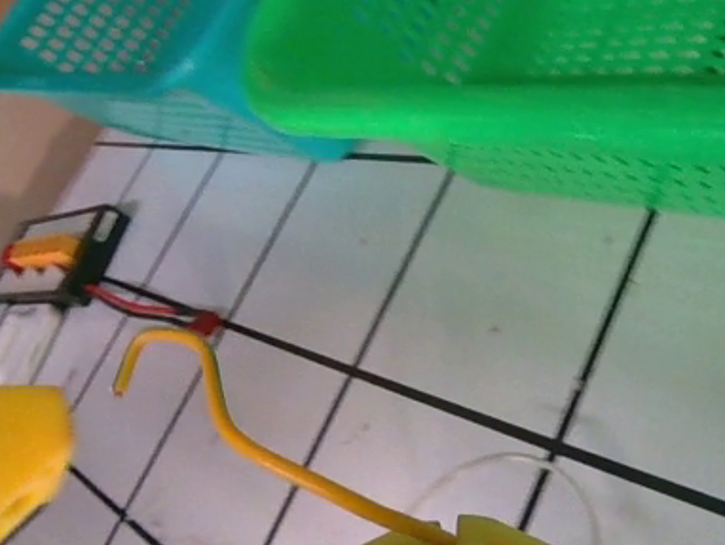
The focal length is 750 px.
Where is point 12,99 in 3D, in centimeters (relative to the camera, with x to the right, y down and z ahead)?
(-29.3, -14.5, 65.9)

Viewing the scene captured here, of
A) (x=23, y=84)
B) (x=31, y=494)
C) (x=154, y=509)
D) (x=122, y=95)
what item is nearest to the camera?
(x=31, y=494)

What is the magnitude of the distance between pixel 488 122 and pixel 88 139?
1.880 feet

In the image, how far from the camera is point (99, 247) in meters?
0.498

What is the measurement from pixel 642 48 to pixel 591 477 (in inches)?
6.37

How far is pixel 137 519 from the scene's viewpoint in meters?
0.348

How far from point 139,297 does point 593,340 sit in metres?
0.298

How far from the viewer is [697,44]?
0.259 m

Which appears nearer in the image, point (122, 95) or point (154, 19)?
point (122, 95)

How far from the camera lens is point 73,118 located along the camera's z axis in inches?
27.11

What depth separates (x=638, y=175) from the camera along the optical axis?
0.196 meters

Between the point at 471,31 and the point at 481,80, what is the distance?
21 millimetres

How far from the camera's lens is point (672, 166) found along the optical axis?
0.581 ft

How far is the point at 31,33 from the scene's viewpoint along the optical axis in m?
0.551

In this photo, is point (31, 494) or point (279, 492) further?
point (279, 492)

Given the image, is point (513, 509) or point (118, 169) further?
point (118, 169)

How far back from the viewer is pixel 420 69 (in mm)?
307

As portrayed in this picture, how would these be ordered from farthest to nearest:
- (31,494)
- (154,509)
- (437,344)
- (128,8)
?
1. (128,8)
2. (154,509)
3. (437,344)
4. (31,494)

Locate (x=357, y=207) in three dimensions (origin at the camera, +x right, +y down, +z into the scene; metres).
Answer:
(-0.001, -0.030, 0.353)

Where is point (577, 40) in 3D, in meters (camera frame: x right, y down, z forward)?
(0.088, -0.095, 0.301)

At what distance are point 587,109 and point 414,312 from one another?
6.22 inches

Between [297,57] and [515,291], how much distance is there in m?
0.114

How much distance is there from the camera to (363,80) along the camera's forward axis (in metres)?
0.293
